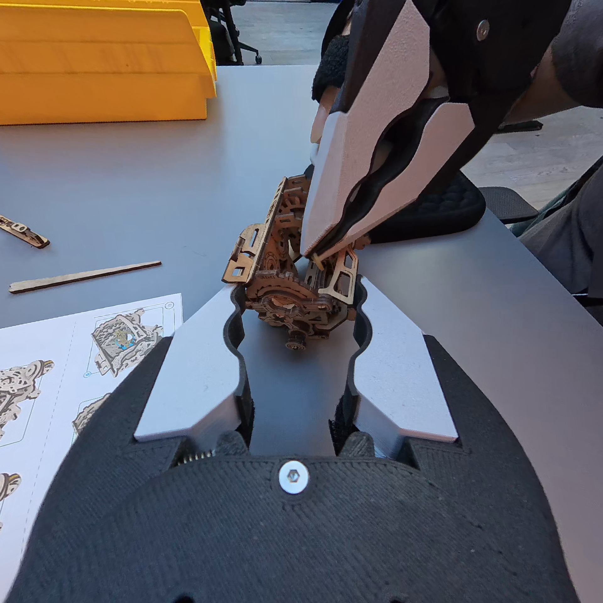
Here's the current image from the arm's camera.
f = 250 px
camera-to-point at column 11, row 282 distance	19.3 cm
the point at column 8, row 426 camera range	14.0 cm
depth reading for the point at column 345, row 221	12.8 cm
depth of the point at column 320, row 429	15.0 cm
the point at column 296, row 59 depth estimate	267.9 cm
